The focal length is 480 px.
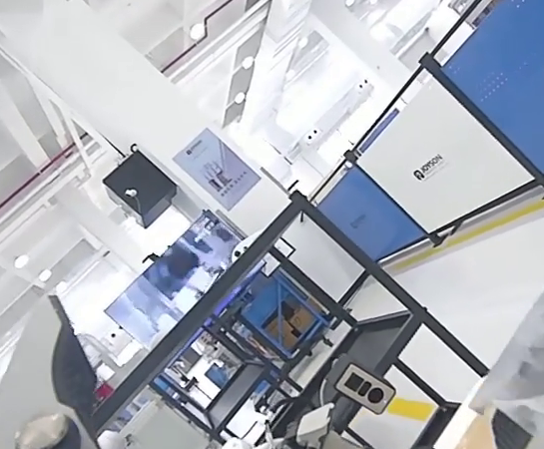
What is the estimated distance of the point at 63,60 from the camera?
388.4 centimetres

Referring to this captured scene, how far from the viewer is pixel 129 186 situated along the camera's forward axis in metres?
3.975

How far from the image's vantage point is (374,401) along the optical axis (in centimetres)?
47.0

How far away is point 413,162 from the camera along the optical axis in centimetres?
289.6

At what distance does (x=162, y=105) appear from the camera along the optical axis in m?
3.922

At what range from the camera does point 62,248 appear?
5370 millimetres

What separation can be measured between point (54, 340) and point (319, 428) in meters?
0.327

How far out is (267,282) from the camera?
356.7 centimetres

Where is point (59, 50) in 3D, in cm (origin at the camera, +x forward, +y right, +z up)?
(389.1, -162.1, 128.8)

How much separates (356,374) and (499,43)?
2069 millimetres

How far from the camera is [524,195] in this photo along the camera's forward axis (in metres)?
2.683

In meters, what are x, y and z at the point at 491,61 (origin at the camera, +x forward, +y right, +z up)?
(2.147, 1.000, 0.734)

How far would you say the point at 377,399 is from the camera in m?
0.473

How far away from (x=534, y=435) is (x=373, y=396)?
0.430m

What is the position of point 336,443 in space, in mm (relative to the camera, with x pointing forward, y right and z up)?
(405, 53, -192)
